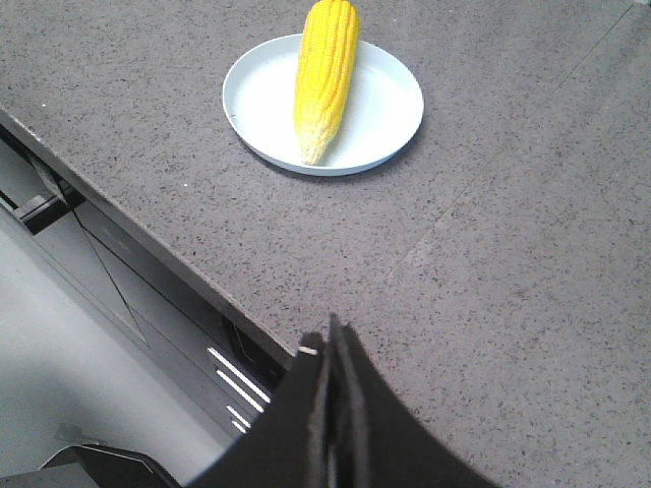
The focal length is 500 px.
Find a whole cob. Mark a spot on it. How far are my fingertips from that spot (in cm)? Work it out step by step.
Where the fingertips would meet: at (335, 369), depth ≈ 11.7 cm
Whole cob: at (326, 77), depth ≈ 43.0 cm
Ahead = object depth − fingertip depth = 43.0 − 11.7 = 31.3 cm
Right of the fingertips ≈ 0.0 cm
Down from the fingertips ≈ -16.4 cm
Total distance = √(ahead² + right² + down²) = √(31.3² + 0.0² + (-16.4)²) = 35.3 cm
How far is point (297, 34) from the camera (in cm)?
54.5
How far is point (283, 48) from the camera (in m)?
0.505
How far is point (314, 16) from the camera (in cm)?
46.8
